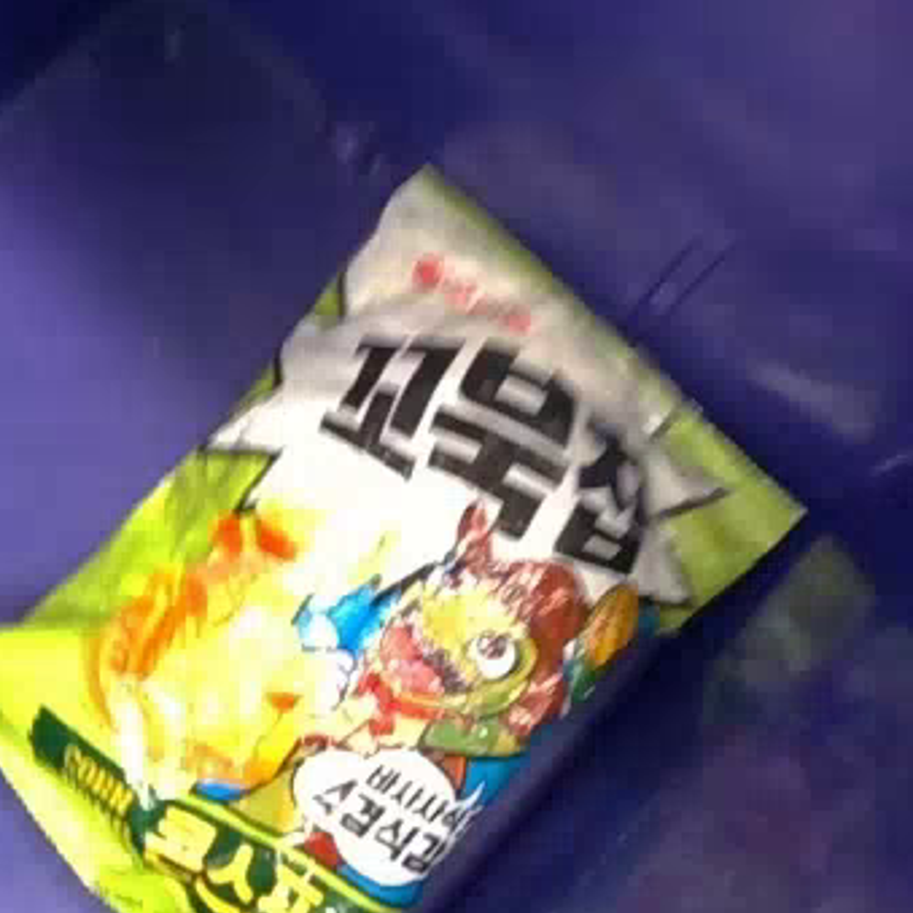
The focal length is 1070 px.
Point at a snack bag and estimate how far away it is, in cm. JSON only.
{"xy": [270, 704], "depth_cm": 29.5}
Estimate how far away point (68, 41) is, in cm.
38.2
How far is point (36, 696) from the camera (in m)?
0.300
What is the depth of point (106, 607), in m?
0.312
